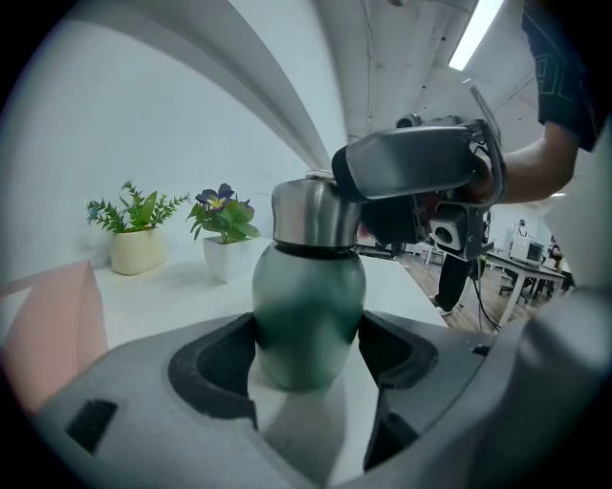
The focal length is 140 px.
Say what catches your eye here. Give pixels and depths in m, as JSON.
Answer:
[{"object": "cup", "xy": [309, 286], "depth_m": 0.058}]

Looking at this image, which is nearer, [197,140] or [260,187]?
[197,140]

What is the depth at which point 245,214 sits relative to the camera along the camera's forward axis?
20.2 centimetres

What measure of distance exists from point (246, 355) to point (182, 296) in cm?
17.1

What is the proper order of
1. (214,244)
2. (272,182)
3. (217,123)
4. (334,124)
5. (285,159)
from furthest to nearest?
(334,124)
(285,159)
(272,182)
(217,123)
(214,244)

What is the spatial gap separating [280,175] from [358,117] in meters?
3.197

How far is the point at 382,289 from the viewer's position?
24.1 cm

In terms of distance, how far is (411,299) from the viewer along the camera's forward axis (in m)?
0.206

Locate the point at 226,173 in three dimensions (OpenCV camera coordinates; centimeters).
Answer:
(-29.7, -26.5, 47.9)

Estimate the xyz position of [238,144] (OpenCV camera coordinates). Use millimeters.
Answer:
(-270, -404, 496)

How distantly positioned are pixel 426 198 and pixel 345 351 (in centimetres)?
14.8

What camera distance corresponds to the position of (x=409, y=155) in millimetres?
38

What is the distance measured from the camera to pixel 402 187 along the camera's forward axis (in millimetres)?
45

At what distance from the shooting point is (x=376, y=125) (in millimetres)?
2656

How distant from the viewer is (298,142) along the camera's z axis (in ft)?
3.275

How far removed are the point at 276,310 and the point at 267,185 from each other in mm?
789

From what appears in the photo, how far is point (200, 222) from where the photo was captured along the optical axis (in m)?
0.177

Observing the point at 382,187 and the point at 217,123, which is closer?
the point at 382,187
